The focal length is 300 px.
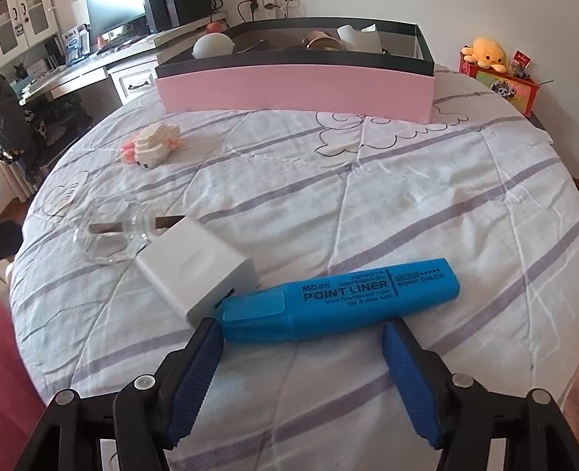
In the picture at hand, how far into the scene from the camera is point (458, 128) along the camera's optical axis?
0.715 feet

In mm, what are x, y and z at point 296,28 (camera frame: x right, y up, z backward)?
(7, 329, -387)

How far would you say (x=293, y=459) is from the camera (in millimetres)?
84

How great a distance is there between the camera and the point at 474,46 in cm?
81.9

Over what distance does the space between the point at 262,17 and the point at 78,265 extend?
1431 mm

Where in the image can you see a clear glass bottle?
[115,239]

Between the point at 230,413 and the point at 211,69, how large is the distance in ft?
0.927

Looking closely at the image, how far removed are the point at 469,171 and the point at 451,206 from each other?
0.046 m

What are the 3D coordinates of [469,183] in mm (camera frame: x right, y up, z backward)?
(119, 36, -169)

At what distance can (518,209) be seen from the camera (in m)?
0.149

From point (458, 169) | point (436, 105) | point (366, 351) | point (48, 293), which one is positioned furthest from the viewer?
point (436, 105)

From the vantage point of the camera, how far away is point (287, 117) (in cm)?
25.0

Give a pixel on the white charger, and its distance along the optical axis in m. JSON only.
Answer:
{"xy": [196, 273], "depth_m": 0.124}

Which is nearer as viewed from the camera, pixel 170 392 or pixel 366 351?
pixel 170 392

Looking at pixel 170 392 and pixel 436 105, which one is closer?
pixel 170 392

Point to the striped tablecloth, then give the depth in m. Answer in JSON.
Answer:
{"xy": [427, 189], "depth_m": 0.169}

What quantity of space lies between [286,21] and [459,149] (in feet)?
1.172

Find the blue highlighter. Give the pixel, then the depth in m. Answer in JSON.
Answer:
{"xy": [338, 299], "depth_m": 0.112}

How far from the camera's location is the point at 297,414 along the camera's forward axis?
3.74 inches

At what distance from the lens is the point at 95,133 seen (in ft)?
0.983

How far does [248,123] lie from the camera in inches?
9.80
